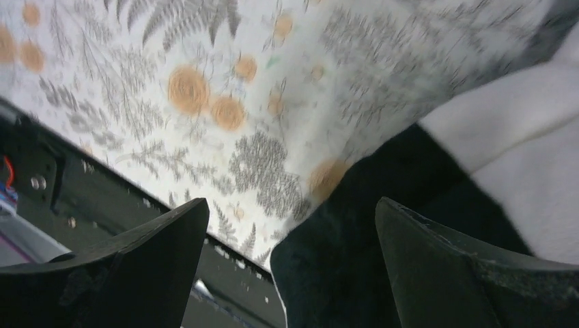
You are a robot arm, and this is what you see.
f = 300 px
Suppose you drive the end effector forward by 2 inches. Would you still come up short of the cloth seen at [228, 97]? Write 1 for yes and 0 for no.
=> 1
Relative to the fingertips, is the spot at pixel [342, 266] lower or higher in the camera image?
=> lower
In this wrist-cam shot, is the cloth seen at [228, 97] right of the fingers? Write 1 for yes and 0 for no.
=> 0
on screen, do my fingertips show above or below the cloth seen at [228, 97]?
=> below
